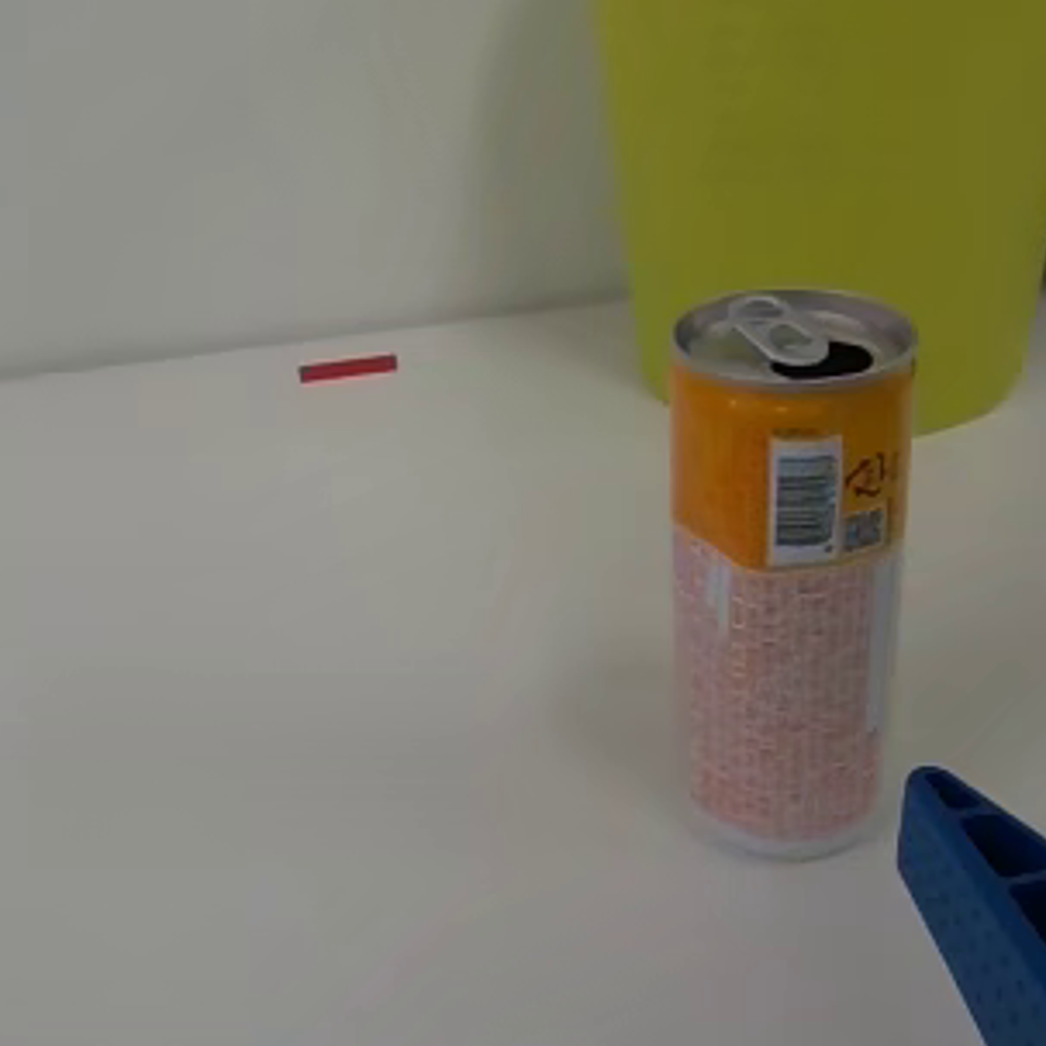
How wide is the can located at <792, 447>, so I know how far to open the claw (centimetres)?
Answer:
About 5.0 centimetres.
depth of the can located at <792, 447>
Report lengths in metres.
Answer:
About 0.281 metres.
